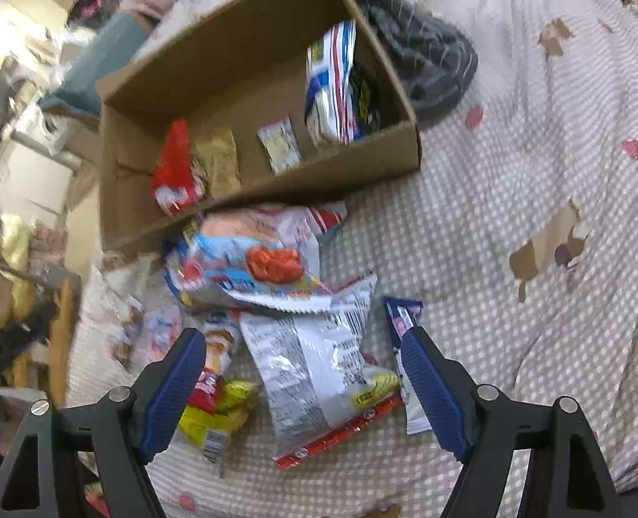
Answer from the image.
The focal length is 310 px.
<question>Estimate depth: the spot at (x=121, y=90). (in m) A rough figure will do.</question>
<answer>0.25 m</answer>
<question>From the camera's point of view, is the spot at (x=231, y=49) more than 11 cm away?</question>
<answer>yes</answer>
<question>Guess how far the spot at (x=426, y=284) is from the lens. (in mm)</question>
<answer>198 mm</answer>
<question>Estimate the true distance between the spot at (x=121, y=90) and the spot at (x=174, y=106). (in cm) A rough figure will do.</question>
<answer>8 cm</answer>
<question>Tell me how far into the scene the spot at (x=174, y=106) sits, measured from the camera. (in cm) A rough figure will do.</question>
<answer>31 cm</answer>
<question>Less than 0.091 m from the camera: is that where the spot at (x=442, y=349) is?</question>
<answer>no</answer>
